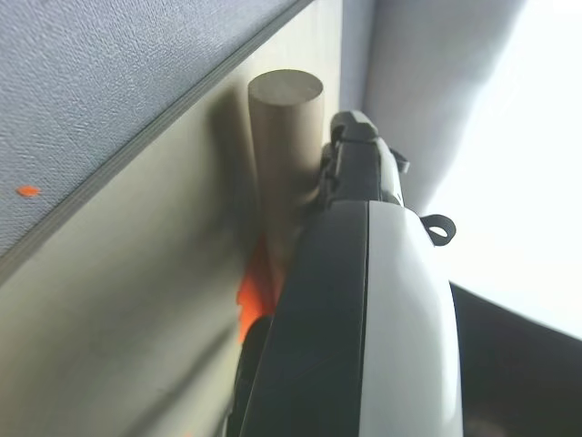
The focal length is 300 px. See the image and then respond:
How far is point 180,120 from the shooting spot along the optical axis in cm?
9.6

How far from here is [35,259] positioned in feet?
0.238

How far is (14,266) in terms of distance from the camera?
0.228 feet

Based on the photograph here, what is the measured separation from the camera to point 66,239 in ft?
0.255

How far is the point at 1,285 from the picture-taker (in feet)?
0.221

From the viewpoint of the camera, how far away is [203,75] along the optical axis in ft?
0.338

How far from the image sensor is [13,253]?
0.229 ft
